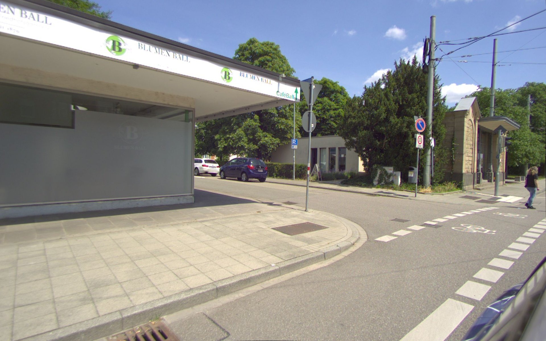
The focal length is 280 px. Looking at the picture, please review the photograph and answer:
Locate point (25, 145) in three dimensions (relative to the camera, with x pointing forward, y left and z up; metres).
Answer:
(5.91, 5.10, 0.44)

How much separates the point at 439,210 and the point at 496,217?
1.35 meters

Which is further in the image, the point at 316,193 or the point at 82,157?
the point at 316,193

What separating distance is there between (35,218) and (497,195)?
1860cm

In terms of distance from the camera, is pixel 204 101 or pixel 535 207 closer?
pixel 204 101

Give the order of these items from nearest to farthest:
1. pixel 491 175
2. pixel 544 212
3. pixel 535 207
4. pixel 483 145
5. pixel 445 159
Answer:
1. pixel 544 212
2. pixel 535 207
3. pixel 445 159
4. pixel 483 145
5. pixel 491 175

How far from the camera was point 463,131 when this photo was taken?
15973 millimetres

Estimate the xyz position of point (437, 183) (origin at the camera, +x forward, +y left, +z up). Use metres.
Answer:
(15.94, -9.48, -0.89)

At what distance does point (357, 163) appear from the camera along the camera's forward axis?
72.7 ft

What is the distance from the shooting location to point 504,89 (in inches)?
1104

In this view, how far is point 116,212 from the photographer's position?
656cm

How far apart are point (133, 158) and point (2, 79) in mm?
2896

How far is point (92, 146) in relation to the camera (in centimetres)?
672

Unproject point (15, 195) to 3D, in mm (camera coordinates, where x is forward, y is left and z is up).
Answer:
(5851, 5258, -558)

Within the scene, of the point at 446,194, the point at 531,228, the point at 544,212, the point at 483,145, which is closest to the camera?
the point at 531,228

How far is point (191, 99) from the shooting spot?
831 centimetres

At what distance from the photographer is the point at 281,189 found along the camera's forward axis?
13.5 metres

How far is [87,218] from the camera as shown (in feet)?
19.6

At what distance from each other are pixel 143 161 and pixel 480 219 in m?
8.99

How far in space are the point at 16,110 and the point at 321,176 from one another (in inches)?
637

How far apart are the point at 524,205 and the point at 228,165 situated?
15768 mm

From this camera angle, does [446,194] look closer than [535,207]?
No

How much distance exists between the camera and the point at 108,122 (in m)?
6.93
